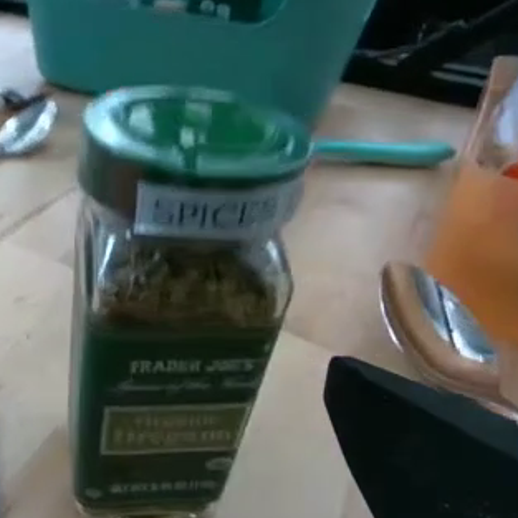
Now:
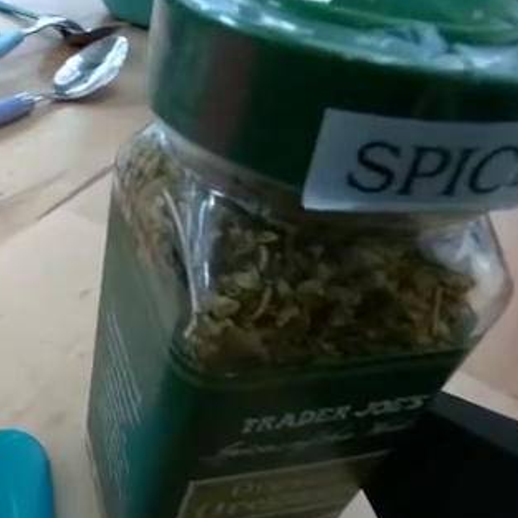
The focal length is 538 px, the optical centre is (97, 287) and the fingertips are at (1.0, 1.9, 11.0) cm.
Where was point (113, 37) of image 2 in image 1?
[44, 102]
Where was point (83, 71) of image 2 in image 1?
[19, 132]
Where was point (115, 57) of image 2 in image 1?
[45, 119]
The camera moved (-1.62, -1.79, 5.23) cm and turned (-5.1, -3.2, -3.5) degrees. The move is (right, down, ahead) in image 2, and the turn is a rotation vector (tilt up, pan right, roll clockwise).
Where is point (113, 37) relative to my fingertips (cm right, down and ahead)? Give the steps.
Same point in image 1: (44, 102)
Lens distortion: small
Without the rotation = (44, 102) rotated by (5.1, 3.2, 3.5) degrees = (86, 45)
Shift in x = 86 − 113 = -27 px
Pixels from centre = 86 − 97 = -11 px
Depth = (focal length × move right − pixels from centre × move ahead) ÷ shift = (538 × (-1.62) − (-11) × 5.23) ÷ (-27) = (-871.56 − (-57.53)) ÷ (-27) = -814.03 ÷ (-27) = 30.1 cm
Right of the camera = (x − centre x) × depth ÷ focal length = (113 − 97) × 30.1 ÷ 538 = 0.9 cm
Down from the camera = (y − centre y) × depth ÷ focal length = (37 − 287) × 30.1 ÷ 538 = -14.0 cm
Offset = (right, down, depth) − fingertips = (0.9, -14.0, 30.1) − (1.0, 1.9, 11.0) = (-0.1, -15.9, 19.1) cm
Between the fingers? no
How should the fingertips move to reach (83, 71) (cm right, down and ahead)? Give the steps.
Same point in image 1: (19, 132)
Lens distortion: small
Without the rotation = (19, 132) rotated by (5.1, 3.2, 3.5) degrees = (59, 76)
Shift in x = 59 − 83 = -24 px
Pixels from centre = 59 − 97 = -38 px
Depth = (focal length × move right − pixels from centre × move ahead) ÷ shift = (538 × (-1.62) − (-38) × 5.23) ÷ (-24) = (-871.56 − (-198.74)) ÷ (-24) = -672.82 ÷ (-24) = 28.0 cm
Right of the camera = (x − centre x) × depth ÷ focal length = (83 − 97) × 28.0 ÷ 538 = -0.7 cm
Down from the camera = (y − centre y) × depth ÷ focal length = (71 − 287) × 28.0 ÷ 538 = -11.2 cm
Offset = (right, down, depth) − fingertips = (-0.7, -11.2, 28.0) − (1.0, 1.9, 11.0) = (-1.7, -13.1, 17.0) cm
Between the fingers? no
